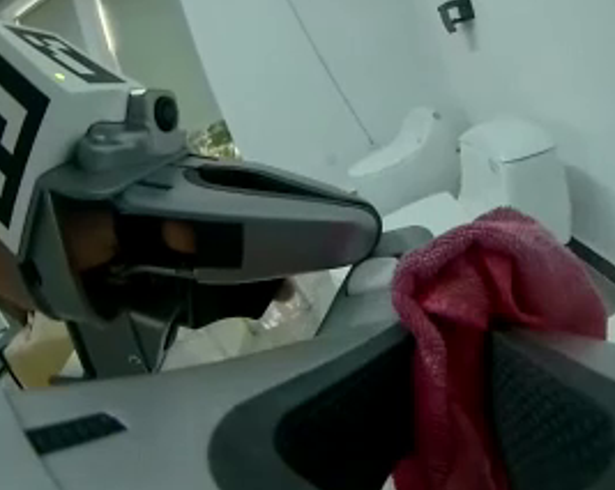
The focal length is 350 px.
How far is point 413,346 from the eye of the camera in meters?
0.10

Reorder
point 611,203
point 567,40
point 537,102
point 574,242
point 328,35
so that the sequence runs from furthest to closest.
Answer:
point 328,35 → point 574,242 → point 537,102 → point 611,203 → point 567,40

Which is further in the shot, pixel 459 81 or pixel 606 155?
pixel 459 81

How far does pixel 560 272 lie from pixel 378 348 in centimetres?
5.9

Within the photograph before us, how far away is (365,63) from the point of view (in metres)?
2.30

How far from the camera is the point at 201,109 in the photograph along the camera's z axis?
269.6cm

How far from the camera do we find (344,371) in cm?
8.8

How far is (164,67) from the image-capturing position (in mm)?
2613

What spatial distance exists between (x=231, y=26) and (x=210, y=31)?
16.2 centimetres

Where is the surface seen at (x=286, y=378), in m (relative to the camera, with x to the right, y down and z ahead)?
(-0.006, 0.030, 0.084)

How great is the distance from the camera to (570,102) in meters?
0.74

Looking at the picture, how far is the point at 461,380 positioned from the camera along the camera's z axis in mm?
102

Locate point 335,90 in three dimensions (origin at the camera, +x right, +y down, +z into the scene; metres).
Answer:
(0.148, -1.103, 2.422)

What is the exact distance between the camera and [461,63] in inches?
58.11

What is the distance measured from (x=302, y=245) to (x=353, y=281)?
2.9 cm

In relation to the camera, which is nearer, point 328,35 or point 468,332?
point 468,332

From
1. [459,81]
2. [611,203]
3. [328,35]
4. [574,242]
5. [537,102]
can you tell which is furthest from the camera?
[328,35]

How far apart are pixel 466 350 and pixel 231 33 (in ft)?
9.22

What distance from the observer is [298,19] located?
7.407 feet

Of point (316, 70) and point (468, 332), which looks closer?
point (468, 332)

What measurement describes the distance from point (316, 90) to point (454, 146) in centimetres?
120.5

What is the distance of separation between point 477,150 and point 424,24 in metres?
1.47

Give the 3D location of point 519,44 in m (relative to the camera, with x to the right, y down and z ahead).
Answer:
(0.663, -0.660, 0.874)
